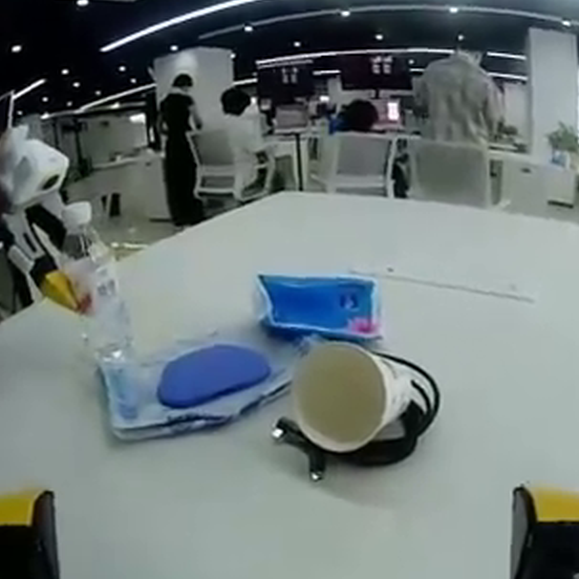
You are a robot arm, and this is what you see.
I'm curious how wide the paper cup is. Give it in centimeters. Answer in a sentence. The breadth of the paper cup is about 7.4cm.
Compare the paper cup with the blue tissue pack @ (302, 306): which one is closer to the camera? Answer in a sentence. Depth-wise, of the paper cup and the blue tissue pack @ (302, 306), the nearer is the paper cup.
